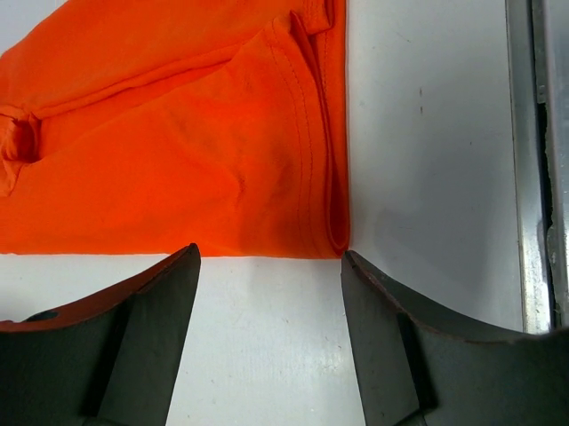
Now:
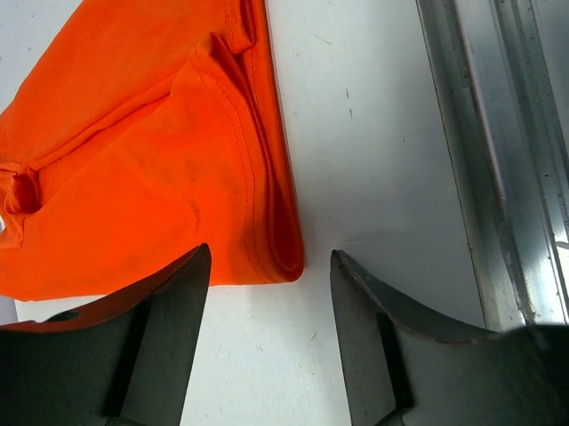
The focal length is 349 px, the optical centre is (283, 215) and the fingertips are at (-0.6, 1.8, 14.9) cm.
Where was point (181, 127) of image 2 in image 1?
[236, 97]
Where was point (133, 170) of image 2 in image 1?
[171, 133]
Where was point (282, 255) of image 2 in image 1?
[334, 233]
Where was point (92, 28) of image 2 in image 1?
out of view
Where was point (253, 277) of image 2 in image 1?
[298, 251]
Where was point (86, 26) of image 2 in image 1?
out of view
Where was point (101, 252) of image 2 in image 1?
[113, 212]
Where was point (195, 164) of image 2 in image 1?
[246, 136]
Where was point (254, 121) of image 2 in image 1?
[320, 103]
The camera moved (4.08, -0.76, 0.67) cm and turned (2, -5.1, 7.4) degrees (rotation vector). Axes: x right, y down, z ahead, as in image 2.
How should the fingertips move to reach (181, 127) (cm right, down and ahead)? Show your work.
Same point in image 1: (236, 97)
Lens distortion: small
Corrected for the turn = (236, 97) rotated by (-2, 5.1, -7.4) degrees = (254, 116)
Parallax in x = 254 − 181 = 73 px
Pixels from centre = 254 − 283 = -29 px
Depth = (focal length × move right − pixels from centre × move ahead) ÷ parallax = (349 × 4.08 − (-29) × 0.67) ÷ 73 = (1423.92 − (-19.43)) ÷ 73 = 1443.35 ÷ 73 = 19.8 cm
Right of the camera = (x − centre x) × depth ÷ focal length = (181 − 283) × 19.8 ÷ 349 = -5.8 cm
Down from the camera = (y − centre y) × depth ÷ focal length = (127 − 215) × 19.8 ÷ 349 = -5.0 cm
From the fingertips = (right, down, depth) − fingertips = (-5.8, -5.0, 19.8) − (-0.6, 1.8, 14.9) = (-5.2, -6.8, 4.9) cm
If I closed now, would that point be between the fingertips? no
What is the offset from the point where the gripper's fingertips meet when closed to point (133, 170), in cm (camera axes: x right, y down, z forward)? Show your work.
Same point in image 1: (171, 133)
Lens distortion: small
Corrected for the turn = (171, 133) rotated by (-2, 5.1, -7.4) degrees = (196, 160)
Parallax in x = 196 − 133 = 63 px
Pixels from centre = 196 − 283 = -87 px
Depth = (focal length × move right − pixels from centre × move ahead) ÷ parallax = (349 × 4.08 − (-87) × 0.67) ÷ 63 = (1423.92 − (-58.29)) ÷ 63 = 1482.21 ÷ 63 = 23.5 cm
Right of the camera = (x − centre x) × depth ÷ focal length = (133 − 283) × 23.5 ÷ 349 = -10.1 cm
Down from the camera = (y − centre y) × depth ÷ focal length = (170 − 215) × 23.5 ÷ 349 = -3.0 cm
From the fingertips = (right, down, depth) − fingertips = (-10.1, -3.0, 23.5) − (-0.6, 1.8, 14.9) = (-9.5, -4.8, 8.6) cm
If I closed now, would that point be between the fingertips? no
